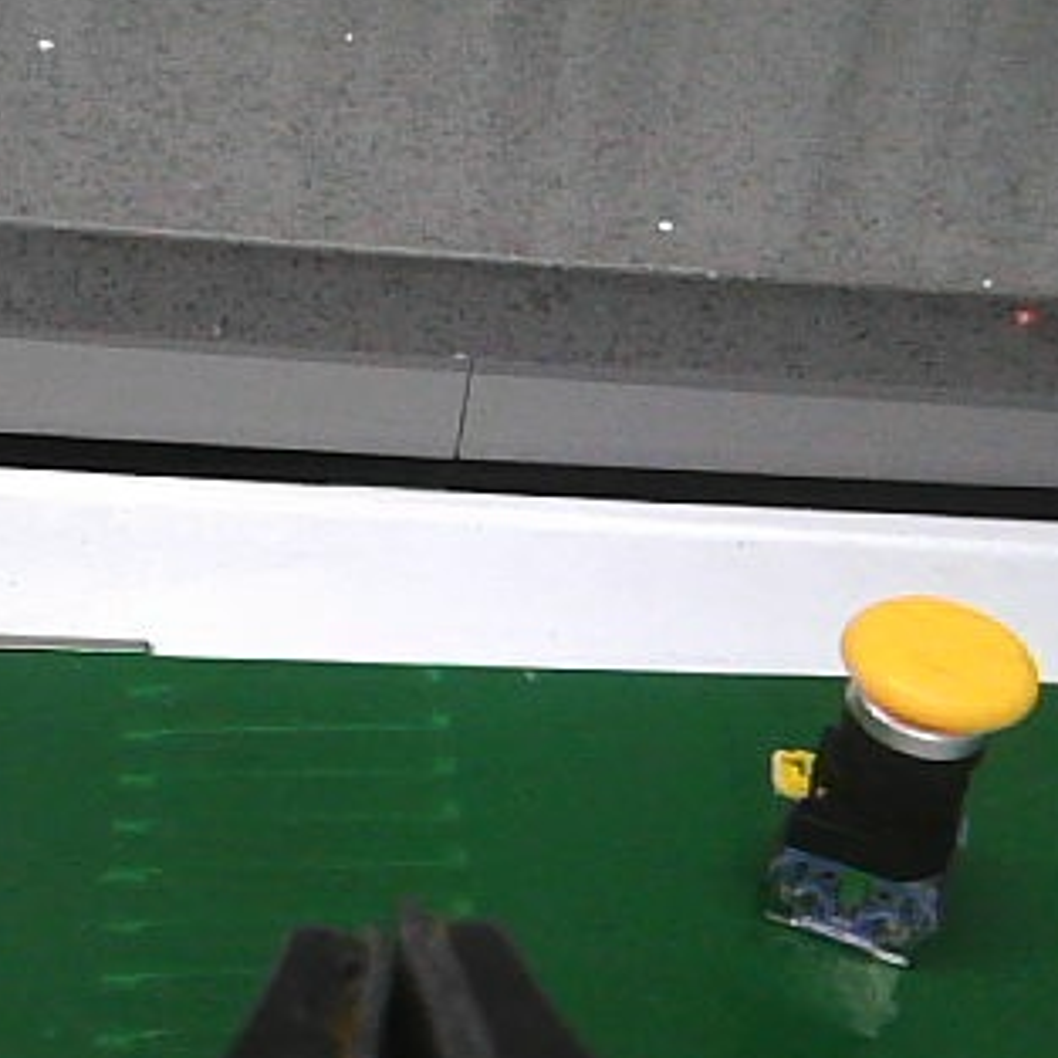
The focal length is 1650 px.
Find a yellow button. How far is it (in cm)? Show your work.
Location: (931, 660)
Edges: (847, 635), (1036, 698)
Apparent span = sqrt((1036 - 847)^2 + (698 - 635)^2) = 199 px
True span: about 3.9 cm
Depth = focal length * true span / apparent span = 1650 * 3.9 / 199 = 32.3 cm
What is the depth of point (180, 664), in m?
0.421
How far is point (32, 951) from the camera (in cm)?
34.7
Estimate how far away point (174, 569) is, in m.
0.561
